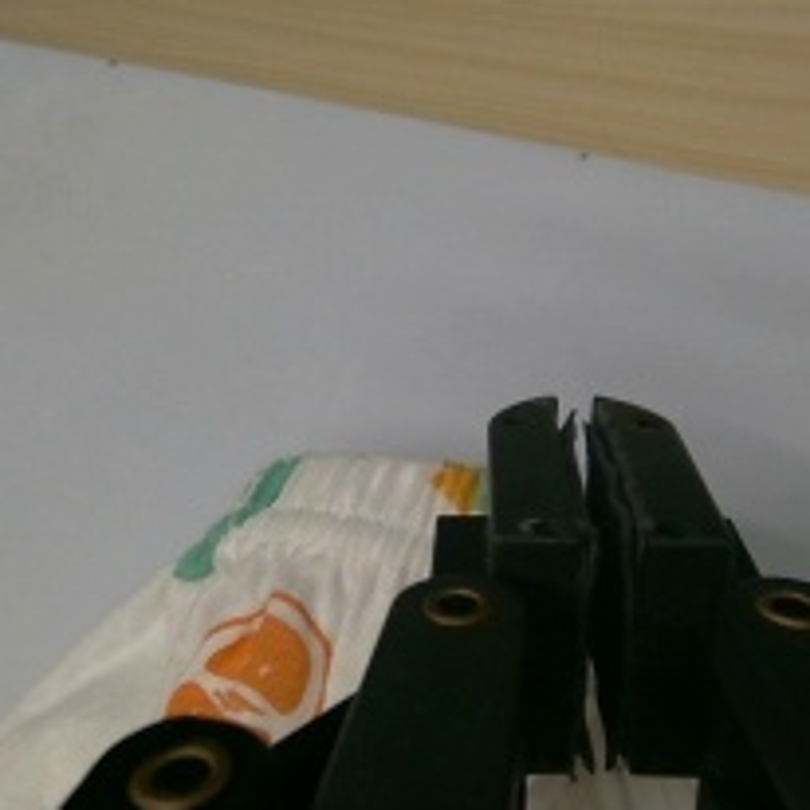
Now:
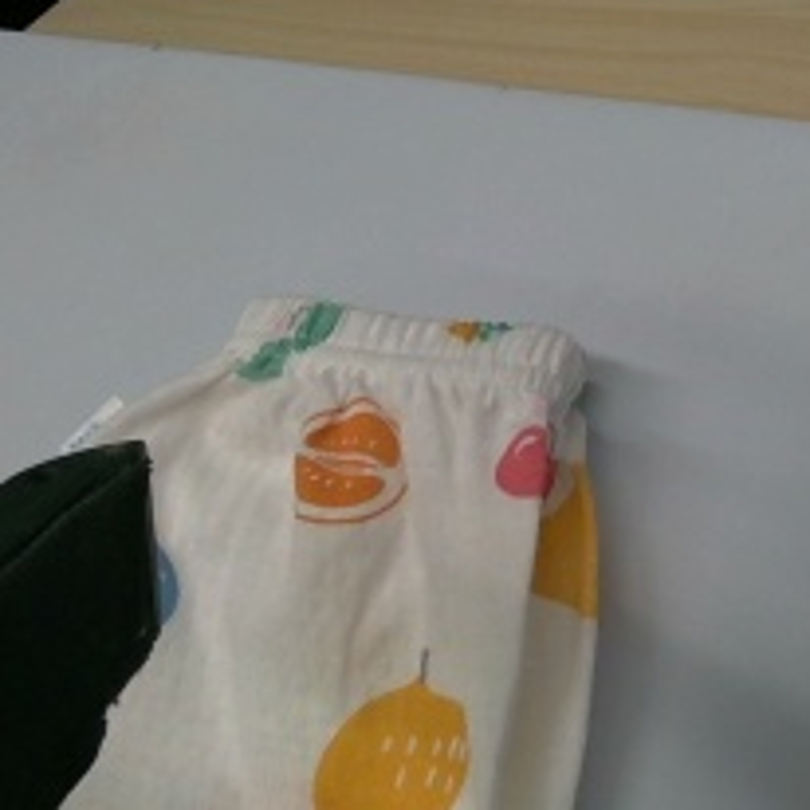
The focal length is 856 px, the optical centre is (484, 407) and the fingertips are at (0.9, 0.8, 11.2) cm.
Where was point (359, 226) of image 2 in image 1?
[397, 359]
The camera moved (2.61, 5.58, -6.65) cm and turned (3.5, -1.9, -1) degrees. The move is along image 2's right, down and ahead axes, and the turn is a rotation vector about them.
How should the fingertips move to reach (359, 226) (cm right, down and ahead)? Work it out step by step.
Match in image 1: (397, 359)
Lens distortion: small
With the camera's turn undone = (397, 359) rotated by (-3.5, 1.9, 1) degrees = (426, 410)
Parallax in y = 410 - 226 = 184 px
Pixels from centre = 410 - 407 = 3 px
Depth = (focal length × move down - pixels from centre × move ahead) / parallax = (856 × 5.58 - 3 × (-6.65)) / 184 = (4776.48 - (-19.95)) / 184 = 4796.43 / 184 = 26.1 cm
Right of the camera = (x - centre x) × depth / focal length = (359 - 484) × 26.1 / 856 = -3.8 cm
Down from the camera = (y - centre y) × depth / focal length = (226 - 407) × 26.1 / 856 = -5.5 cm
From the fingertips = (right, down, depth) - fingertips = (-3.8, -5.5, 26.1) - (0.9, 0.8, 11.2) = (-4.7, -6.3, 14.9) cm
Between the fingers? no
